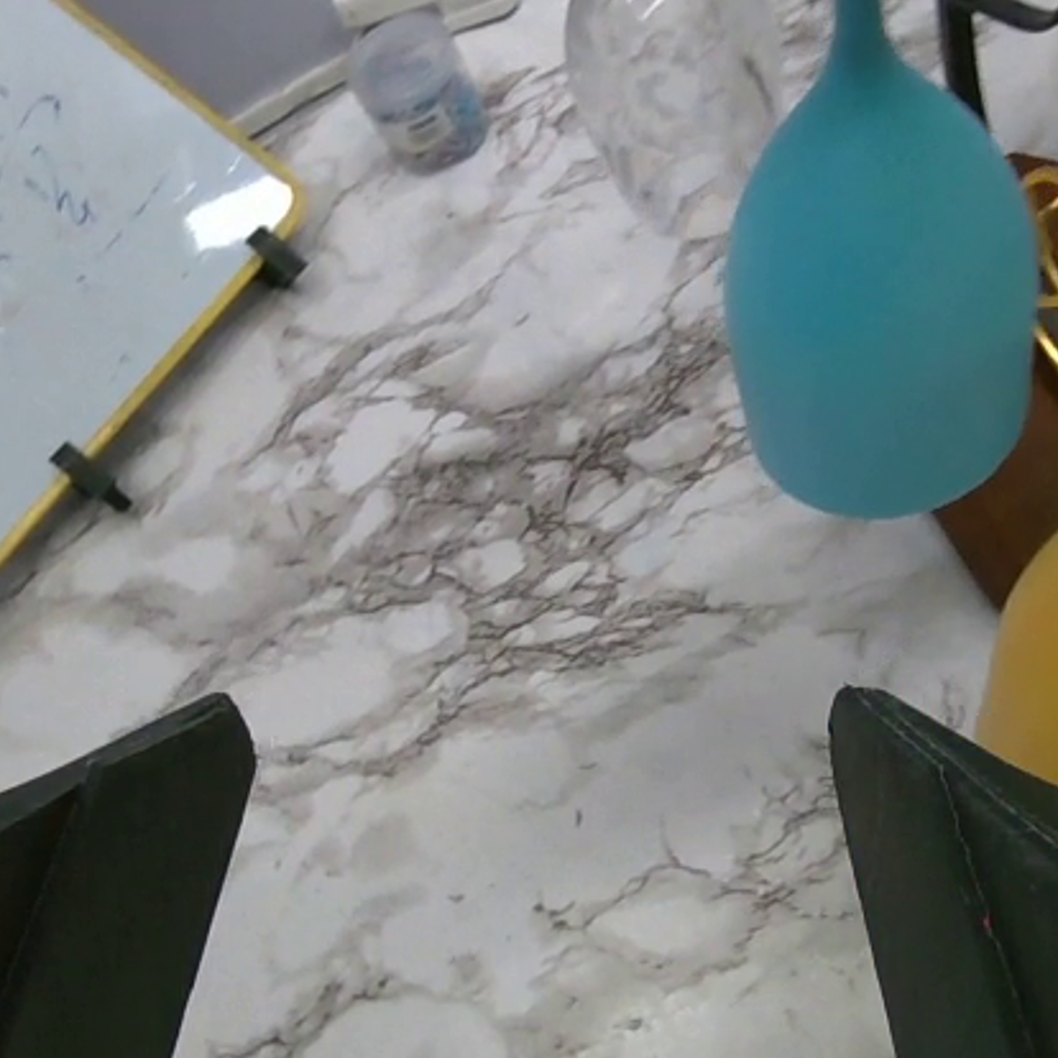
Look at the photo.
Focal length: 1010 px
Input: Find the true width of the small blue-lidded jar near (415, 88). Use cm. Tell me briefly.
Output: About 5.4 cm across.
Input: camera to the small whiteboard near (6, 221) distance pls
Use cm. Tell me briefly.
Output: Depth: 49.4 cm.
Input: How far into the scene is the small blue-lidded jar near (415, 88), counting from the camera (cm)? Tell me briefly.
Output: Looks like 50.3 cm.
